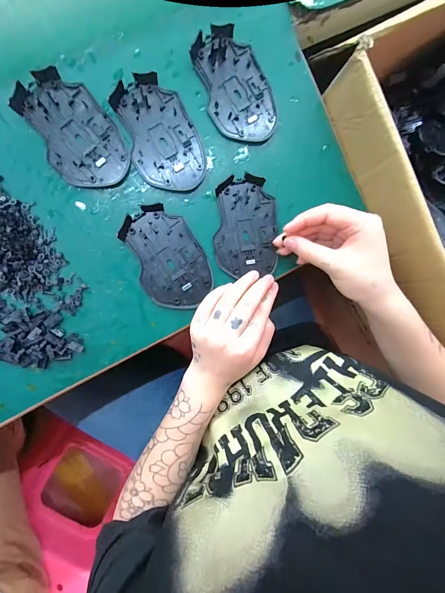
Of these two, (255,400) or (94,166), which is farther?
(255,400)

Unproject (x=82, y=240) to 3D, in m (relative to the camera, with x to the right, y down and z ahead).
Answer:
(-0.146, -0.059, 0.282)

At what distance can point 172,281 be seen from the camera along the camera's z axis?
0.973 ft

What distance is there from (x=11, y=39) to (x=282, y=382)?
457mm

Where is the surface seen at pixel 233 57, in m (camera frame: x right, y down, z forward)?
(0.012, -0.257, 0.290)

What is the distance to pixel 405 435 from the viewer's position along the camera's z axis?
0.210 metres

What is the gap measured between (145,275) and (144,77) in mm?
200

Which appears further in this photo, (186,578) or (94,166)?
(94,166)

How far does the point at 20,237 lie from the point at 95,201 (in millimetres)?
79

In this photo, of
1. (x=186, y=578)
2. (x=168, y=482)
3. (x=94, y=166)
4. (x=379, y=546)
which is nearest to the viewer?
(x=379, y=546)

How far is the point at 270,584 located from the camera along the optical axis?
0.549ft

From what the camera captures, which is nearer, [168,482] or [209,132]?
[209,132]

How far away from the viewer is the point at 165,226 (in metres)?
0.293

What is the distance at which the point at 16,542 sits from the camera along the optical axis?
0.504 m

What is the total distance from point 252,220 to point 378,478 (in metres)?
0.255

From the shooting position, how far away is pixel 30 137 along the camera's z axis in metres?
0.267

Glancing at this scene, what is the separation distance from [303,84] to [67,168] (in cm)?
27.2

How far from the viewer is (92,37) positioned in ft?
0.892

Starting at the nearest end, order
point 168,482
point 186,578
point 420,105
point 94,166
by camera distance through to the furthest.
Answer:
1. point 186,578
2. point 94,166
3. point 168,482
4. point 420,105

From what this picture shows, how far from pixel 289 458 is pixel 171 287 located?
0.201 m

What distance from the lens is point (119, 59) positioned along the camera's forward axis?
0.906 ft

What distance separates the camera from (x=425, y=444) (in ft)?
0.653

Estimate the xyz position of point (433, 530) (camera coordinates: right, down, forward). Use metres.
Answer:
(0.120, 0.133, 0.154)
